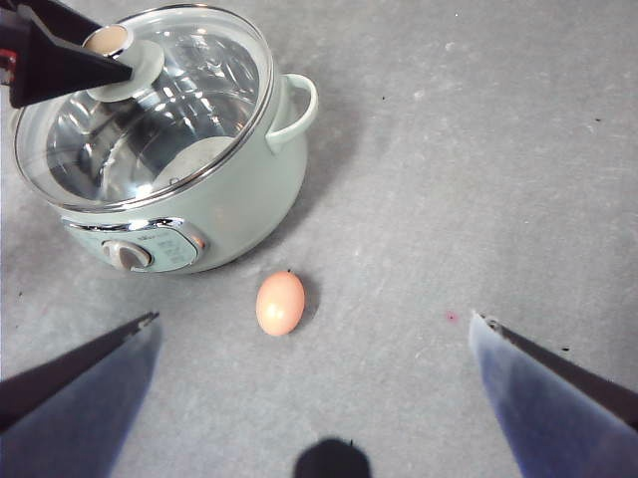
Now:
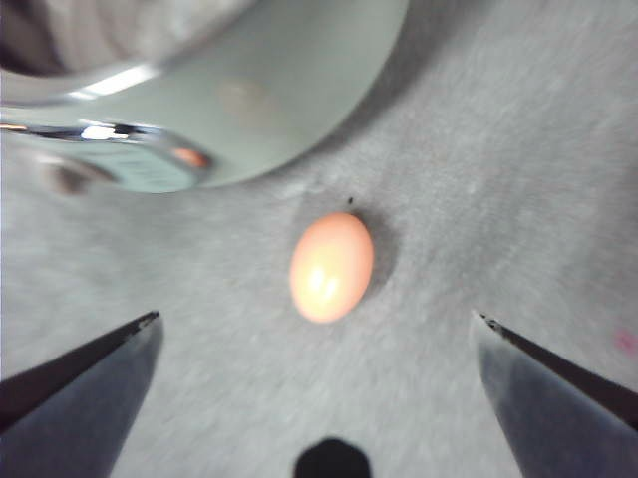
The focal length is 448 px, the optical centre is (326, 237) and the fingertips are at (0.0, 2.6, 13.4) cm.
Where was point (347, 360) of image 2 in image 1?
[297, 365]
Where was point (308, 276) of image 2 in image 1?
[266, 310]
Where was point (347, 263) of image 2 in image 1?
[289, 295]
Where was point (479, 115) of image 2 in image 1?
[354, 215]
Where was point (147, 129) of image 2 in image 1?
[177, 220]
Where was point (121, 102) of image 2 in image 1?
[159, 206]
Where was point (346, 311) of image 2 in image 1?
[292, 329]
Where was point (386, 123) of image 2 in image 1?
[304, 227]
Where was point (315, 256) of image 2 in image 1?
[270, 296]
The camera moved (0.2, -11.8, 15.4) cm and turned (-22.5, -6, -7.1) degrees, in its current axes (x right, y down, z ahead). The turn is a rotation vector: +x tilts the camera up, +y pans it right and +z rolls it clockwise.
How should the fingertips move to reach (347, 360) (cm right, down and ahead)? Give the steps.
Match in image 1: (297, 365)
Lens distortion: small
Corrected for the turn = (297, 365) rotated by (22.5, 6, 7.1) degrees = (340, 184)
Disparity in y = 184 - 360 = -176 px
Pixels from centre = 184 - 237 = -53 px
Depth = (focal length * move down - pixels from centre * move ahead) / disparity = (448 * (-11.8) - (-53) * 15.4) / (-176) = (-5286.4 - (-816.2)) / (-176) = -4470.2 / (-176) = 25.4 cm
Right of the camera = (x - centre x) * depth / focal length = (347 - 326) * 25.4 / 448 = 1.2 cm
Down from the camera = (y - centre y) * depth / focal length = (360 - 237) * 25.4 / 448 = 7.0 cm
Offset = (right, down, depth) - fingertips = (1.2, 7.0, 25.4) - (0.0, 2.6, 13.4) = (1.2, 4.4, 12.0) cm
Would the fingertips close on that exact spot? no
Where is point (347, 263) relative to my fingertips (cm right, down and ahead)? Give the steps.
Match in image 1: (289, 295)
Lens distortion: small
Corrected for the turn = (289, 295) rotated by (22.5, 6, 7.1) degrees = (340, 114)
Disparity in y = 114 - 263 = -149 px
Pixels from centre = 114 - 237 = -123 px
Depth = (focal length * move down - pixels from centre * move ahead) / disparity = (448 * (-11.8) - (-123) * 15.4) / (-149) = (-5286.4 - (-1894.2)) / (-149) = -3392.2 / (-149) = 22.8 cm
Right of the camera = (x - centre x) * depth / focal length = (347 - 326) * 22.8 / 448 = 1.1 cm
Down from the camera = (y - centre y) * depth / focal length = (263 - 237) * 22.8 / 448 = 1.3 cm
Offset = (right, down, depth) - fingertips = (1.1, 1.3, 22.8) - (0.0, 2.6, 13.4) = (1.1, -1.3, 9.4) cm
Would the fingertips close on that exact spot? no
